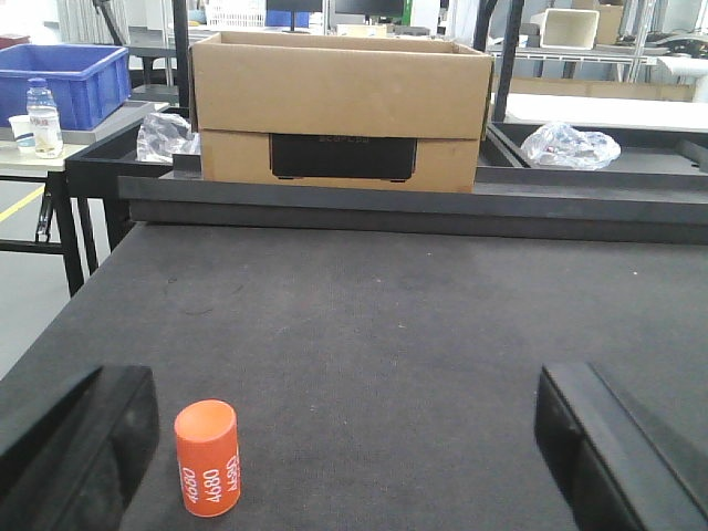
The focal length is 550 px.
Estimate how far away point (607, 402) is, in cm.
9.2
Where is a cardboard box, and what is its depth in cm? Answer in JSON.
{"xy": [341, 111], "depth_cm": 86.5}
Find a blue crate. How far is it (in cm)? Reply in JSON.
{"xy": [61, 79], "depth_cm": 140.3}
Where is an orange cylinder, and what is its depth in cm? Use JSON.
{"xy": [208, 456], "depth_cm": 40.4}
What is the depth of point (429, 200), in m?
0.906
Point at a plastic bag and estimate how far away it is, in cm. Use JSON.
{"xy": [569, 145], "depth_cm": 163.1}
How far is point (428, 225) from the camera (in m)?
0.927
